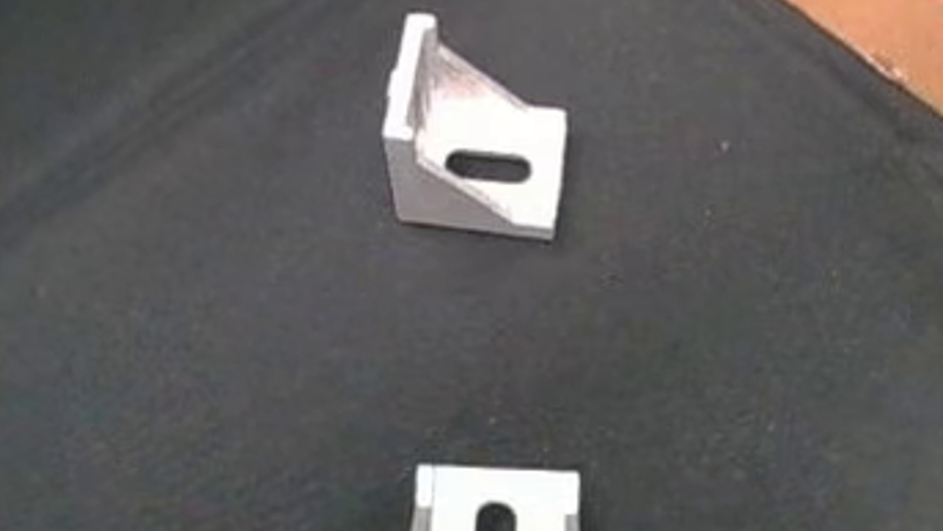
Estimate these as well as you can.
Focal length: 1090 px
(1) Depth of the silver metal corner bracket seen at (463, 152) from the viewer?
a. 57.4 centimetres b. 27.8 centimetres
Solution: b.
